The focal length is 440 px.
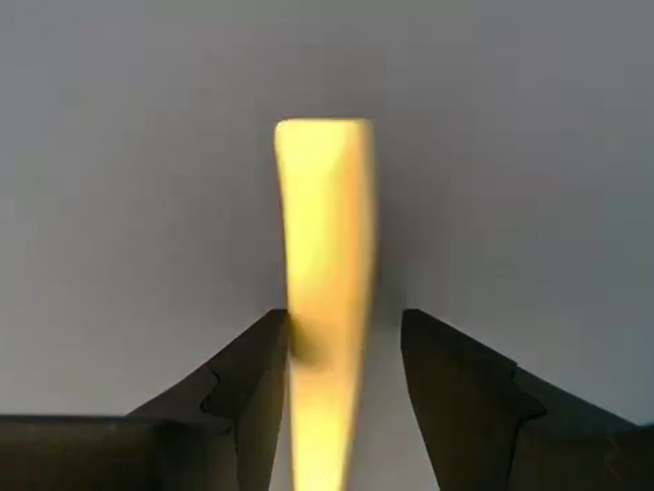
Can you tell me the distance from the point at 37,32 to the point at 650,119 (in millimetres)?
135

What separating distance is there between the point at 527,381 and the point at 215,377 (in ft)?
0.16

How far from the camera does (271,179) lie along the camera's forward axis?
0.10m

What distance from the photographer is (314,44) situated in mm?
94

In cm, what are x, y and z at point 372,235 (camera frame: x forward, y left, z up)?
(9.9, -1.0, 0.2)

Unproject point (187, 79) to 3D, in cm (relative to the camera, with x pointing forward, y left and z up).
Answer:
(9.5, 3.1, 3.6)

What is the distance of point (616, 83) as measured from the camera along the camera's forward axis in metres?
0.10

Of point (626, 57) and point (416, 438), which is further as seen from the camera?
point (416, 438)

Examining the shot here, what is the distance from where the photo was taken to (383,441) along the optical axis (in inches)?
4.71

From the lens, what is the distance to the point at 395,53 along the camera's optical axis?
0.311 feet

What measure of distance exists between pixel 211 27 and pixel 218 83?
1.1 centimetres

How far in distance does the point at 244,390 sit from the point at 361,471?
7.4 centimetres

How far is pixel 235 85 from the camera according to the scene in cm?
9.5

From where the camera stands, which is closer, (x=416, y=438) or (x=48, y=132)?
(x=48, y=132)

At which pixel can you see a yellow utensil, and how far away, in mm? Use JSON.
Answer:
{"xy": [326, 246], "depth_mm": 95}

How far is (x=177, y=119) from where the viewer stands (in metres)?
0.10

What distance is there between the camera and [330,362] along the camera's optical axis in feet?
0.34

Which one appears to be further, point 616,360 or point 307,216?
point 616,360
